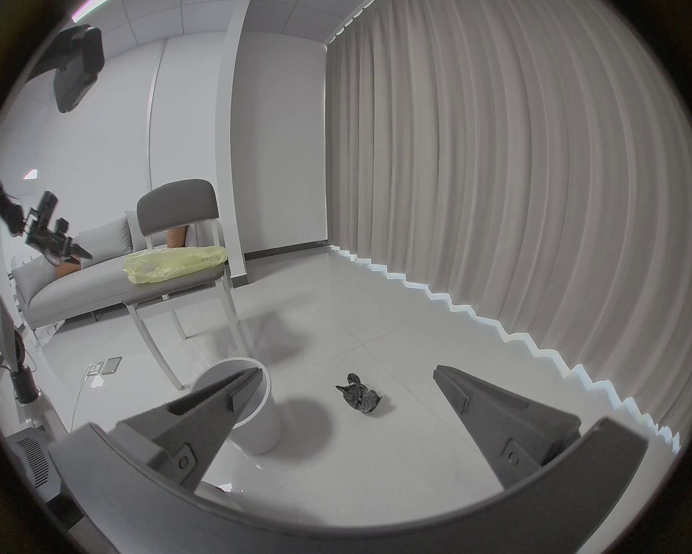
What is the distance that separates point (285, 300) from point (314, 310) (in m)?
0.246

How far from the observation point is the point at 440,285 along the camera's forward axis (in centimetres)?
117.9

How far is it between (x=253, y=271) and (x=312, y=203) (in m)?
1.117

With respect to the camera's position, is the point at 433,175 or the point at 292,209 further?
the point at 292,209

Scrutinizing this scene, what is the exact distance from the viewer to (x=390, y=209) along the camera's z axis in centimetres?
149.6

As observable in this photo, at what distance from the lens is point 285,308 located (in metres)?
1.137

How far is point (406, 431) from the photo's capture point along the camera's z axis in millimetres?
466

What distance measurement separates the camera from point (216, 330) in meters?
0.927

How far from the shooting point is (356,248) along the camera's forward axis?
6.468ft

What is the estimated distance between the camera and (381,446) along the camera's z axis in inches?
17.00

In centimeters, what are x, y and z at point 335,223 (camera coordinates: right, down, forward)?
(-13.0, -66.1, 225.0)

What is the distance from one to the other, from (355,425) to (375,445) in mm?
92

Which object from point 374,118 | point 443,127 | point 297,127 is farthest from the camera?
point 297,127

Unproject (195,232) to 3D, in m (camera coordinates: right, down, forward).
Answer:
(-1.073, -0.320, 1.097)

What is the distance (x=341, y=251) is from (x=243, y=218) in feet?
3.994

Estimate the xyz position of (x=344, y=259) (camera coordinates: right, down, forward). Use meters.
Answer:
(-0.017, -0.198, 2.037)

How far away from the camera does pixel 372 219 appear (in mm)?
1698

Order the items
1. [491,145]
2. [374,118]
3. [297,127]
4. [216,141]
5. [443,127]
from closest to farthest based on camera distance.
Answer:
[491,145] → [443,127] → [216,141] → [374,118] → [297,127]

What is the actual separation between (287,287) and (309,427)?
1069 millimetres

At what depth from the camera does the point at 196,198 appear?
679 millimetres

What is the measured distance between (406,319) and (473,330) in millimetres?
383

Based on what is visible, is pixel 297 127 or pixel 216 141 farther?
pixel 297 127

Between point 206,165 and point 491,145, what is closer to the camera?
point 491,145
